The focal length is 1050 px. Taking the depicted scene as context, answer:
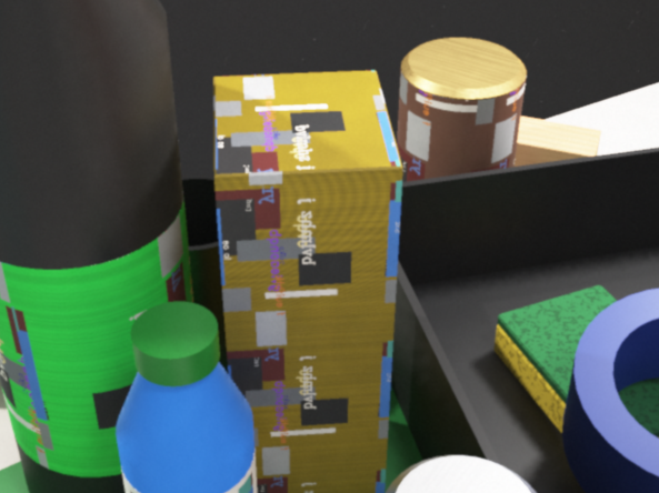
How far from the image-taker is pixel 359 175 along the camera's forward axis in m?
0.366

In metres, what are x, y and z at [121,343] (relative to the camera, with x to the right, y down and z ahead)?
(-0.083, 0.039, 0.416)

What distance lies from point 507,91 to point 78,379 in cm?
30.6

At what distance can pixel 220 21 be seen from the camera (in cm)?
100.4

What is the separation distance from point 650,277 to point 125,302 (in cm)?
35.3

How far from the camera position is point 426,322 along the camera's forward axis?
0.487 meters

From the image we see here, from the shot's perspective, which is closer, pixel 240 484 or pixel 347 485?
pixel 240 484

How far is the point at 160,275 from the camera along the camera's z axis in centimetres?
41.4

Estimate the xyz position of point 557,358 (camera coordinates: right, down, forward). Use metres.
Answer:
(0.116, 0.057, 0.535)

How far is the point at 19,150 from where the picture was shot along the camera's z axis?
14.02 inches

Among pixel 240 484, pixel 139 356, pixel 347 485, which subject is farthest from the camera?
pixel 347 485

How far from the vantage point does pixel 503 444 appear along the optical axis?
523 mm

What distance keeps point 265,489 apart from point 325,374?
0.237ft

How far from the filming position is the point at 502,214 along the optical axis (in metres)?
0.608

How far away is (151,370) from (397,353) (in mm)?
204

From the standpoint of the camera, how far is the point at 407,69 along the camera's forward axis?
0.617 metres

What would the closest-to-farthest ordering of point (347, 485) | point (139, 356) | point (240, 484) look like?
point (139, 356)
point (240, 484)
point (347, 485)

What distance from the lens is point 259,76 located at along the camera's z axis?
41.8 centimetres

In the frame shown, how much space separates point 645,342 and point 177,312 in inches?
9.30

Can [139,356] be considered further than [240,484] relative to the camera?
No

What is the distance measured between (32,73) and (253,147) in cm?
8.0

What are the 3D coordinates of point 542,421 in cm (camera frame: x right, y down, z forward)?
(10.9, 8.9, 53.6)
